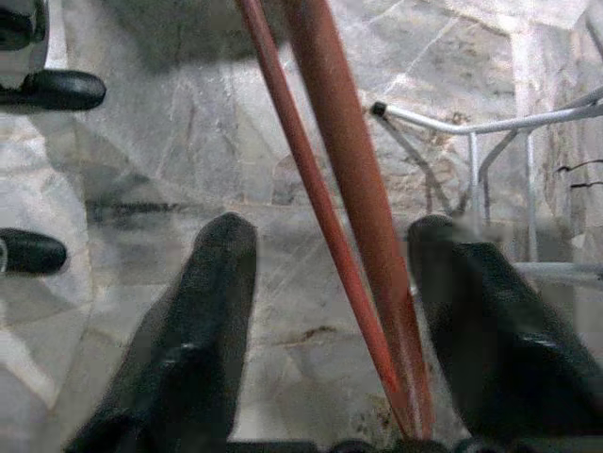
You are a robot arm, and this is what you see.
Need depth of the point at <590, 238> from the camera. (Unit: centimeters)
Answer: 129.8 centimeters or so.
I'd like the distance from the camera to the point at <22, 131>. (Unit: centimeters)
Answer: 64.9 centimeters or so.
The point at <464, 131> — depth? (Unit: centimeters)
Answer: Close to 89.9 centimeters.
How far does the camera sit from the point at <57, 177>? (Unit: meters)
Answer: The depth is 0.666 meters.
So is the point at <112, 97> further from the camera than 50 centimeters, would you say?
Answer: Yes.
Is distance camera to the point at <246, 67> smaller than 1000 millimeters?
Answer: Yes.
